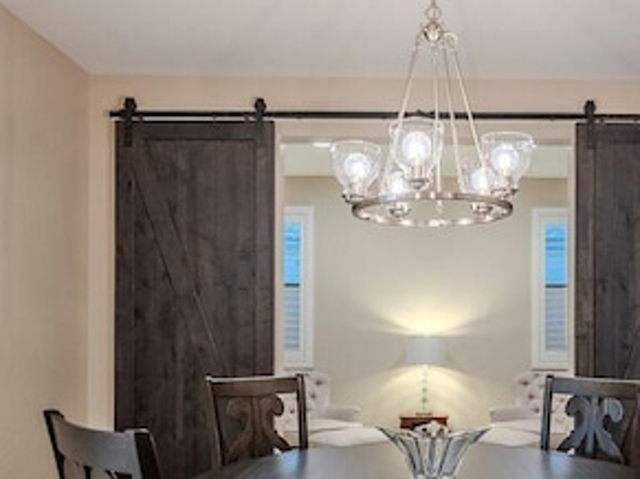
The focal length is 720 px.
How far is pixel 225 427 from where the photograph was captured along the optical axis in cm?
268

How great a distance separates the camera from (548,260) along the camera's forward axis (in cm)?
611

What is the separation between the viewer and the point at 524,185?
6.21 metres

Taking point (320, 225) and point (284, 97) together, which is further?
point (320, 225)

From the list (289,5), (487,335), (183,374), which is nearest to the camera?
(289,5)

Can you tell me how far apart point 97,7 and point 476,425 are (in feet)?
13.8

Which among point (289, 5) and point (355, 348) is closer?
point (289, 5)

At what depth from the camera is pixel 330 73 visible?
418cm

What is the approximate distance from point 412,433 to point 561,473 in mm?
500

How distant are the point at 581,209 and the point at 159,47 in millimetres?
2391

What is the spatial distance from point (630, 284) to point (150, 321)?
271 centimetres

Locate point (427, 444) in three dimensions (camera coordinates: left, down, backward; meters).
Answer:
(-0.30, 0.57, -1.92)

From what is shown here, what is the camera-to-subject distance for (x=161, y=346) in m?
4.15

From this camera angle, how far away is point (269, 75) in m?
4.26

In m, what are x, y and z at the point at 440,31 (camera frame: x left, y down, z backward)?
(-0.41, -0.68, -2.41)

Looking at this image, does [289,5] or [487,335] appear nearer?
[289,5]

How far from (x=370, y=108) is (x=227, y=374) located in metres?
1.70

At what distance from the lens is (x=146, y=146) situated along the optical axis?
430 cm

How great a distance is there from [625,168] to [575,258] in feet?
1.94

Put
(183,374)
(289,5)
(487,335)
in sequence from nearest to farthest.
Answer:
1. (289,5)
2. (183,374)
3. (487,335)

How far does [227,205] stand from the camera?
166 inches

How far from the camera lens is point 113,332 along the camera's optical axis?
4.19 metres

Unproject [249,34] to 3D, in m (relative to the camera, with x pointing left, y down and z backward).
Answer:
(0.32, -0.98, -3.69)
